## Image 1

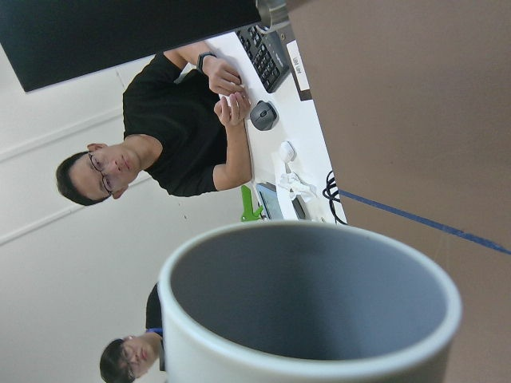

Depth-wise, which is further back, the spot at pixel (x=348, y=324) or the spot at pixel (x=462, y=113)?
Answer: the spot at pixel (x=462, y=113)
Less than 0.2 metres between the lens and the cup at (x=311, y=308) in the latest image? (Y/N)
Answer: Y
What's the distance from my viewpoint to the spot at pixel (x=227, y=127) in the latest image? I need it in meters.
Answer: roughly 1.122 metres
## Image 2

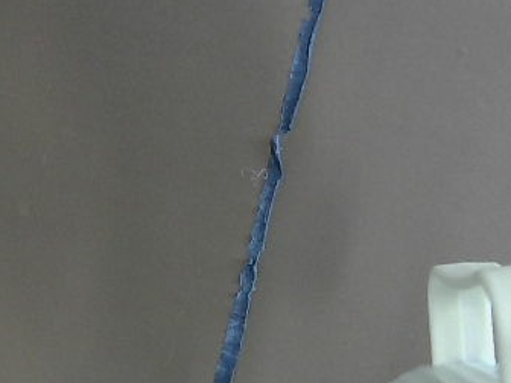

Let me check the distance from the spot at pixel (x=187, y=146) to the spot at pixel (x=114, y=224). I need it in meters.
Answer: roughly 0.052 metres
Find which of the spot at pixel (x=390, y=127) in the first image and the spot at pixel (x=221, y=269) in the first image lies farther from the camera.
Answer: the spot at pixel (x=390, y=127) in the first image
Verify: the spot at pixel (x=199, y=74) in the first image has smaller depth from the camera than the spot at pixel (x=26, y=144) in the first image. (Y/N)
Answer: Y
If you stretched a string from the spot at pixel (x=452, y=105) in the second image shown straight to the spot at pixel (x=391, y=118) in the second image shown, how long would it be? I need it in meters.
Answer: roughly 0.034 metres
